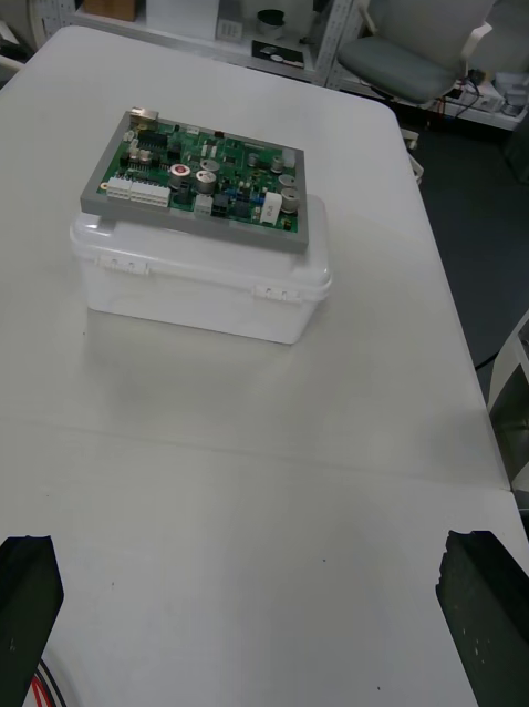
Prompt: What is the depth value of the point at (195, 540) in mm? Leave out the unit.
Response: 350

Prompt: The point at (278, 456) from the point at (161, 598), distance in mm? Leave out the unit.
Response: 154

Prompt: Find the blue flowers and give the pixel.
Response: Blue flowers not found

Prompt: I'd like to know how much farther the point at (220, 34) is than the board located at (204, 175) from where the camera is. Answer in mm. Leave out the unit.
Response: 2107

